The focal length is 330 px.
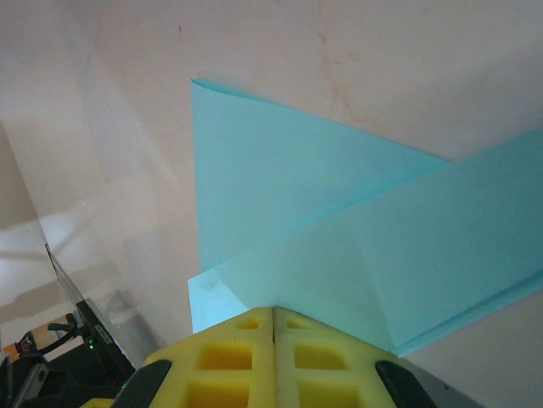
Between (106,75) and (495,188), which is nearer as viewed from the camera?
(495,188)

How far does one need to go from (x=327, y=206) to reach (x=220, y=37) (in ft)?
0.149

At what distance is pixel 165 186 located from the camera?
0.123 meters

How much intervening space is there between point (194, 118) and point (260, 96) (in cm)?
2.9

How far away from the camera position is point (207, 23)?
77mm

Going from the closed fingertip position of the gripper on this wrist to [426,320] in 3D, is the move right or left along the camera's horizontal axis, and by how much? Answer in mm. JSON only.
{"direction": "right", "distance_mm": 26}

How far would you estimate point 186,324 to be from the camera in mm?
157

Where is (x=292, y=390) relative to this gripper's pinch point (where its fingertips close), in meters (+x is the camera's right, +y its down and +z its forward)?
(0.002, -0.003, -0.039)

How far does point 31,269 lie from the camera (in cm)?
57.9

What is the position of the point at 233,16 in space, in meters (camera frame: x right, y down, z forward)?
(-0.008, -0.040, 0.070)

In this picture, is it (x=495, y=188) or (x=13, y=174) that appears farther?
(x=13, y=174)

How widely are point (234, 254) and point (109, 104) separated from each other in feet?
0.295

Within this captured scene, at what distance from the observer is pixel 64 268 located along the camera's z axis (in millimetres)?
496

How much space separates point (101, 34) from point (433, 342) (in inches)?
5.62

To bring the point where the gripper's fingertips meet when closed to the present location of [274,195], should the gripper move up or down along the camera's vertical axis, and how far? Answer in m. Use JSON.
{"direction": "up", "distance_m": 0.036}

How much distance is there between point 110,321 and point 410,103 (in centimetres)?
35.8

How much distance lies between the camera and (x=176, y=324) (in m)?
0.169

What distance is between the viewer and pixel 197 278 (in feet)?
0.422

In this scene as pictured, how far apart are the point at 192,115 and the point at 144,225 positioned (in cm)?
7.9

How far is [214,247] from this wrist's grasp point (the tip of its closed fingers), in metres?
0.032

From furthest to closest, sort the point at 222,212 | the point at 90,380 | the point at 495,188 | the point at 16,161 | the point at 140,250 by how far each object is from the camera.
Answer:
the point at 16,161, the point at 90,380, the point at 140,250, the point at 222,212, the point at 495,188

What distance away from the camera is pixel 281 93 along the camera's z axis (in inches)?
2.64

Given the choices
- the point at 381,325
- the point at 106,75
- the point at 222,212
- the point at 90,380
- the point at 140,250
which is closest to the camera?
the point at 381,325

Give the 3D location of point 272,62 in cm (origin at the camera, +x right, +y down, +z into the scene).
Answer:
(0.1, -2.8, 6.6)

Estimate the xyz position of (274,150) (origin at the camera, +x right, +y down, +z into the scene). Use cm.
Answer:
(0.1, -1.2, 7.4)

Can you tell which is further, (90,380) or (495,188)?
(90,380)

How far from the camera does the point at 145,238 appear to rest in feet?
0.527
